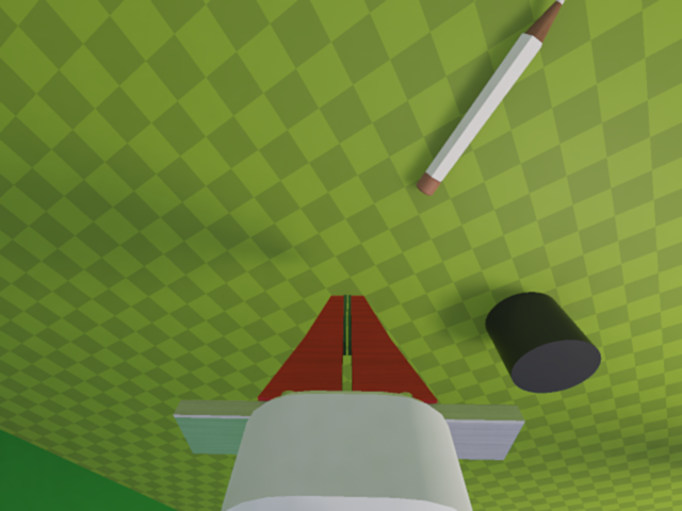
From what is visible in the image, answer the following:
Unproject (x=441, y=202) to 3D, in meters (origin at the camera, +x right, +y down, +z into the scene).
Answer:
(0.056, -0.029, 0.165)

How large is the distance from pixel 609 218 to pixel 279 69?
0.192m

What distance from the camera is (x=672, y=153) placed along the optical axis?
0.148 meters

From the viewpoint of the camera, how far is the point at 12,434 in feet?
1.047

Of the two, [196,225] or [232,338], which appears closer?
[196,225]

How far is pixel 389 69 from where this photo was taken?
13.2 centimetres

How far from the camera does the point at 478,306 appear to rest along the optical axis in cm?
20.4

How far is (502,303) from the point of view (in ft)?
0.653

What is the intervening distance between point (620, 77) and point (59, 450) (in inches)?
22.56

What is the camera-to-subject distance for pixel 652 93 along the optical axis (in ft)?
0.440

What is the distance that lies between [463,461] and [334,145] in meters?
0.356

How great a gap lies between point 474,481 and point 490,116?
400 mm

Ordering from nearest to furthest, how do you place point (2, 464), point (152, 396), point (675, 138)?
1. point (675, 138)
2. point (152, 396)
3. point (2, 464)

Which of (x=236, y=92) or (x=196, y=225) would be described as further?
(x=196, y=225)

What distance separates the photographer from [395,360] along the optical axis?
0.113 m

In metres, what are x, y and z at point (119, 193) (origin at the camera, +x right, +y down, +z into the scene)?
(-0.125, -0.035, 0.167)

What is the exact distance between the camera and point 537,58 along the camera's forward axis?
128 mm
